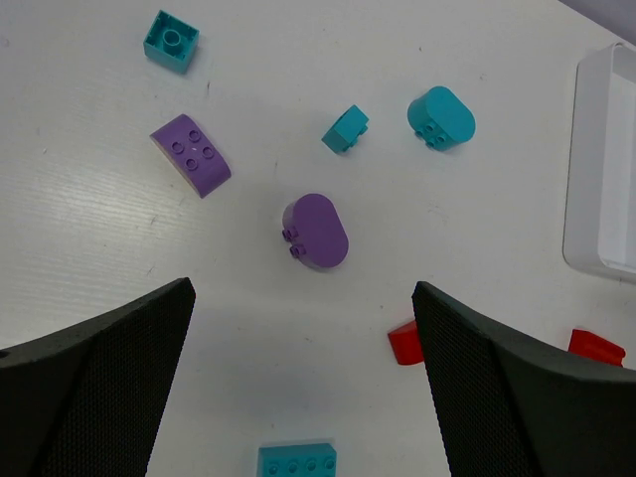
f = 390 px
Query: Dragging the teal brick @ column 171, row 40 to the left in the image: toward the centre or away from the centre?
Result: away from the centre
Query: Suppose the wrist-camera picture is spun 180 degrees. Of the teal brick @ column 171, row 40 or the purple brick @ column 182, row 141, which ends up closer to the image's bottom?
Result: the teal brick
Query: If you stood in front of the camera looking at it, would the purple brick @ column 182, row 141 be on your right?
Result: yes
